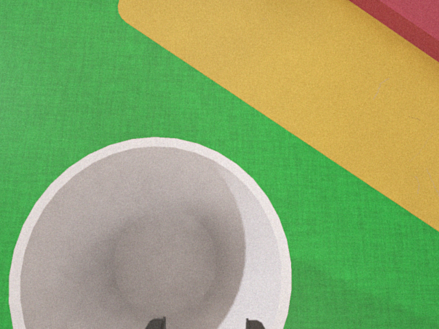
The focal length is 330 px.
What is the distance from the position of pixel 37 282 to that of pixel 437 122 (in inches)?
8.82

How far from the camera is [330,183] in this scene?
7.44 inches

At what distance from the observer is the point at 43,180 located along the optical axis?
171 mm

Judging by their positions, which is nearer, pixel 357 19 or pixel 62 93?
pixel 62 93

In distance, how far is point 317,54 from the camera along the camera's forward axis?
209 mm

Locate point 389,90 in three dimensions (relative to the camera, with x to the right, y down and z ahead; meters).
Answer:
(0.104, -0.045, 0.208)

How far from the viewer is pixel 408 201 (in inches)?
7.52

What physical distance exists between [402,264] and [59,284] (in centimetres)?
16.9

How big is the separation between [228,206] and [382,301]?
110 millimetres

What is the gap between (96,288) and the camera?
0.137 m

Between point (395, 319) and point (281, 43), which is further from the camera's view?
point (281, 43)

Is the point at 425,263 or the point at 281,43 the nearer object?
the point at 425,263

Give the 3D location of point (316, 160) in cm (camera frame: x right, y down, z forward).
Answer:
(5.5, -0.3, 19.1)

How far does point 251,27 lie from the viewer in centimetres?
20.9

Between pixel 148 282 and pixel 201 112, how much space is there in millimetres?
97

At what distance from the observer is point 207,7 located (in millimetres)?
209

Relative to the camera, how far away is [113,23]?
0.199m
